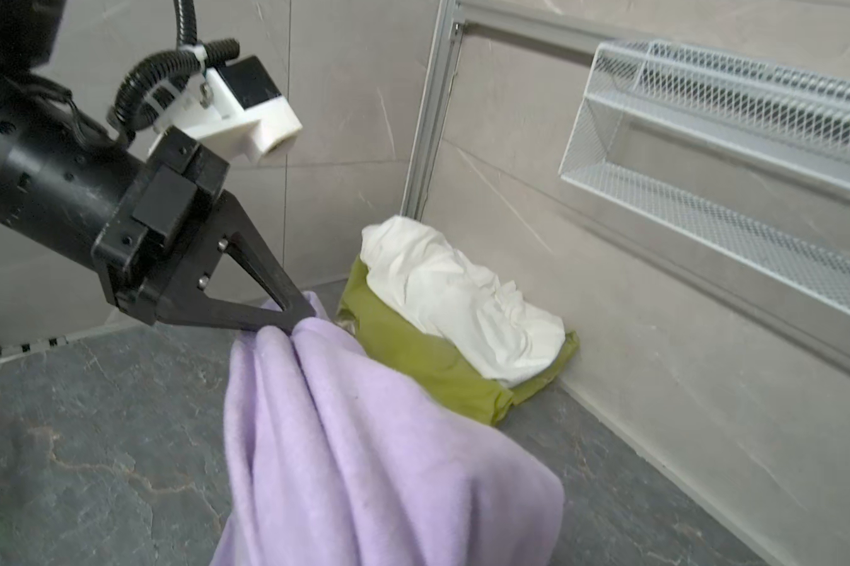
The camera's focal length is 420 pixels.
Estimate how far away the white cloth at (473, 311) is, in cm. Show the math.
Physical span: about 33.8 cm
Opposite edges: (363, 230), (547, 365)
Span in pixels = sqrt((547 - 363)^2 + (365 - 230)^2) = 228 px
Distance from the camera = focal length * physical span / span in pixels = 420 * 33.8 / 228 = 62.3 cm
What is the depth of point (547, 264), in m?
0.689
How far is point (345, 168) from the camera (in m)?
0.767
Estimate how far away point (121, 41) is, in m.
0.497
